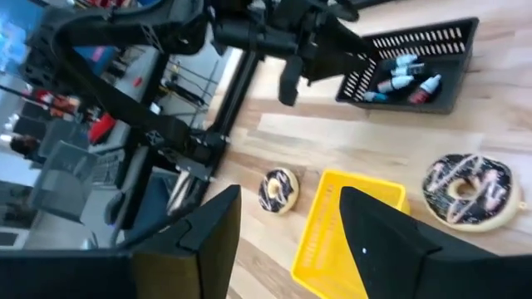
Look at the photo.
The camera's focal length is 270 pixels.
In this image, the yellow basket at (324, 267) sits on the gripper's right.
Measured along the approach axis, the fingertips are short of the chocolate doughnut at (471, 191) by 14.9 centimeters.
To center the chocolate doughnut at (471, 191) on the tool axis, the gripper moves 20.2 centimeters right and 8.1 centimeters down.
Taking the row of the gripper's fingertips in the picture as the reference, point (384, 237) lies below it.
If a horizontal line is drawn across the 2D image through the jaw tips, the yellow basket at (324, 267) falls below it.
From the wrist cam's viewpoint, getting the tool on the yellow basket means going down.
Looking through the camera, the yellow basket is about 37.7 centimeters away.
